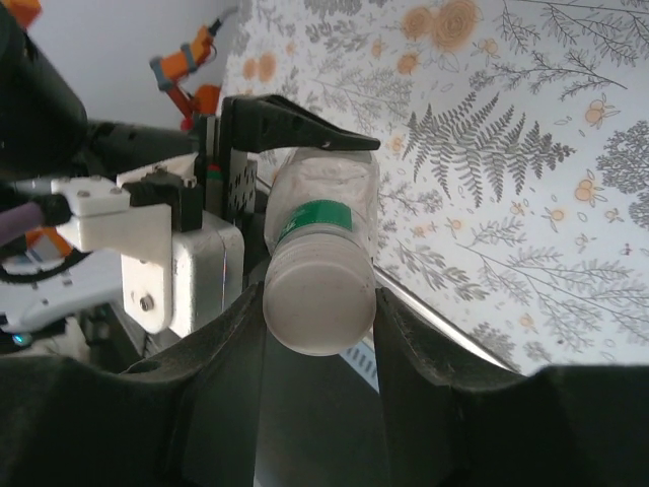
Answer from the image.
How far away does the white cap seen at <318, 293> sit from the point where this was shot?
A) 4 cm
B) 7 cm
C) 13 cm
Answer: C
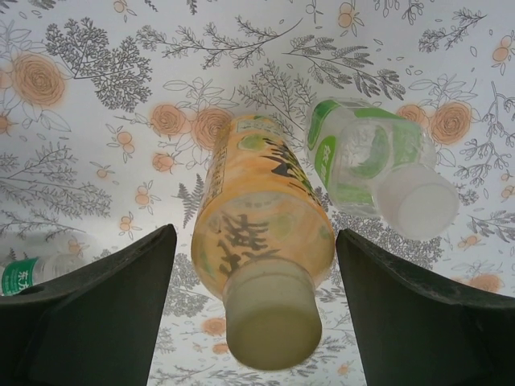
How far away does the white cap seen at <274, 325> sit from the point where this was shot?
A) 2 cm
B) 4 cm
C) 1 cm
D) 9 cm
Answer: D
